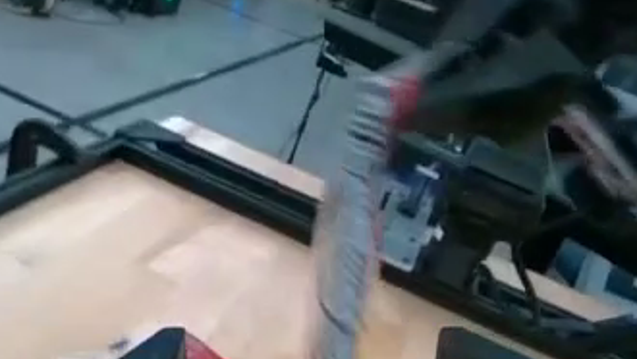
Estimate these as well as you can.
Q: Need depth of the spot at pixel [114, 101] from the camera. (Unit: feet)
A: 9.9 feet
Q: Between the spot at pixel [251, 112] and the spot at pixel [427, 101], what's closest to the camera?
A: the spot at pixel [427, 101]
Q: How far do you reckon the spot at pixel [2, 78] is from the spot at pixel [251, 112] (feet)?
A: 4.2 feet
